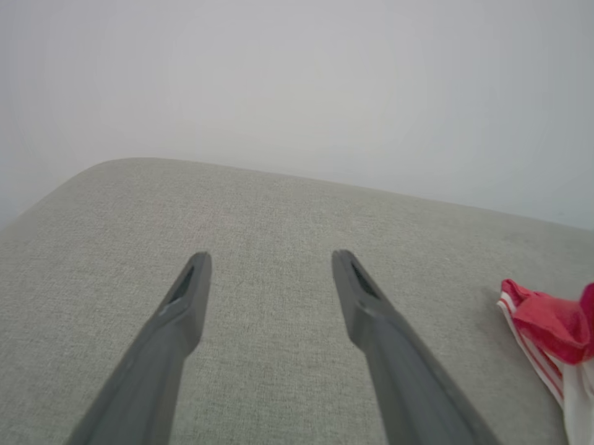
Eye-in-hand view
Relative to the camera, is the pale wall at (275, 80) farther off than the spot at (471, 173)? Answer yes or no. No.
